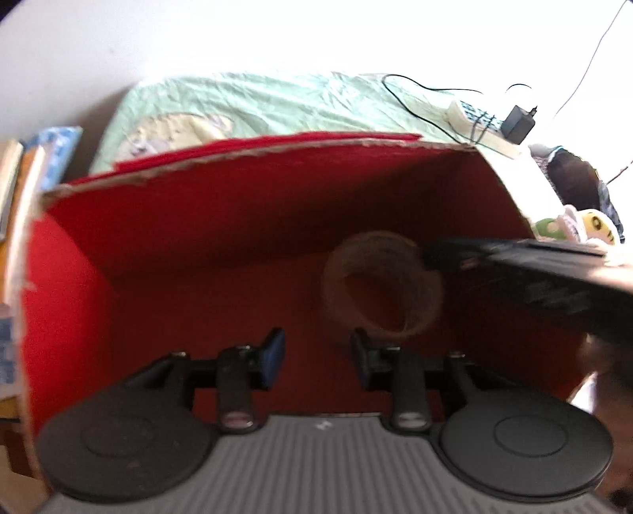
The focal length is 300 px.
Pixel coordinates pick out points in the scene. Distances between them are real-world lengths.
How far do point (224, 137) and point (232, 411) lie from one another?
15.49 inches

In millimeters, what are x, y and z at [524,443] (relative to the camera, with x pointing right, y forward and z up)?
(46, 44, -40)

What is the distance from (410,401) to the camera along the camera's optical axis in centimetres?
6.8

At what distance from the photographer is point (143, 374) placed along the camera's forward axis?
0.246 ft

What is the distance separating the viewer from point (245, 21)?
32.9 centimetres

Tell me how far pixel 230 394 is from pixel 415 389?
5.1cm

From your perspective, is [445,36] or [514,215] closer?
[514,215]

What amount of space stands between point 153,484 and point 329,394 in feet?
0.611

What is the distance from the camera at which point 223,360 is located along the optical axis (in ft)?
0.296

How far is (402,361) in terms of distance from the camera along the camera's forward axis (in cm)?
9.4

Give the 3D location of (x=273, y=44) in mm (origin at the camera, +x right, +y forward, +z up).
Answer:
(-75, 380, 365)

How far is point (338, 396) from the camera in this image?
20.8cm

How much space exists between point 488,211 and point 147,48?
51.4 centimetres

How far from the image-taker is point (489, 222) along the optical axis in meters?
0.182

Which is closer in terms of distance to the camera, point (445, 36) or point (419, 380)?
point (419, 380)

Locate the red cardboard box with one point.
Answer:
(237,206)

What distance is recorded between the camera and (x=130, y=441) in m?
0.045

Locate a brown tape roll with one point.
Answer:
(382, 285)

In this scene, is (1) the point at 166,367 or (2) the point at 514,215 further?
(2) the point at 514,215
